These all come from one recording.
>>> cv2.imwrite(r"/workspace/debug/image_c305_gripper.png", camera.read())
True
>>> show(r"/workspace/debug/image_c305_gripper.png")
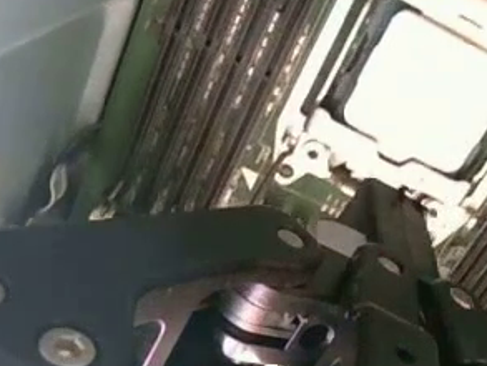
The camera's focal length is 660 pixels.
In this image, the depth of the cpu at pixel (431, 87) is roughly 20cm.
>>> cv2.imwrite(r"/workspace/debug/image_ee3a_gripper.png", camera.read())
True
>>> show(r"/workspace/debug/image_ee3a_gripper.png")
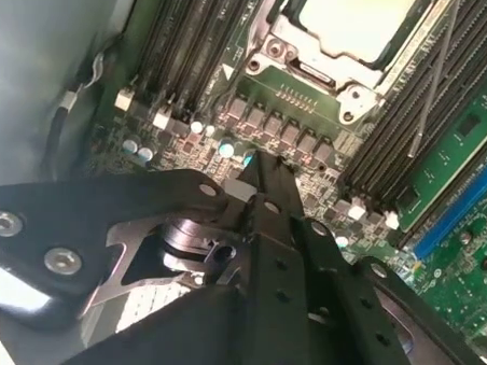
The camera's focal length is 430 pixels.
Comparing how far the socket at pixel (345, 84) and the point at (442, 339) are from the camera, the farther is the socket at pixel (345, 84).
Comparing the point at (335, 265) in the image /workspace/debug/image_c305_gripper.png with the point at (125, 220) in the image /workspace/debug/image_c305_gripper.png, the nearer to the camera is the point at (125, 220) in the image /workspace/debug/image_c305_gripper.png.
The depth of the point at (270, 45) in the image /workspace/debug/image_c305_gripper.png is 21cm.
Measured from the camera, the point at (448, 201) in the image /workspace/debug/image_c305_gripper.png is 22cm away.
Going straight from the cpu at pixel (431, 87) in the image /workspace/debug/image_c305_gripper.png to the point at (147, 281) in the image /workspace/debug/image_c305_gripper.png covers 14cm.
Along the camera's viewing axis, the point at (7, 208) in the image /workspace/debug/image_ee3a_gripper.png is 8cm out.
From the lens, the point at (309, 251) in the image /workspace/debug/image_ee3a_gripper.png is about 11cm away.
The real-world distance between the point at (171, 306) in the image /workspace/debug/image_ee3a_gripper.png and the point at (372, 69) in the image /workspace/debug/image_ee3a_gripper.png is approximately 17cm.
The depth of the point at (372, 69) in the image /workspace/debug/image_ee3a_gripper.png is 21cm.
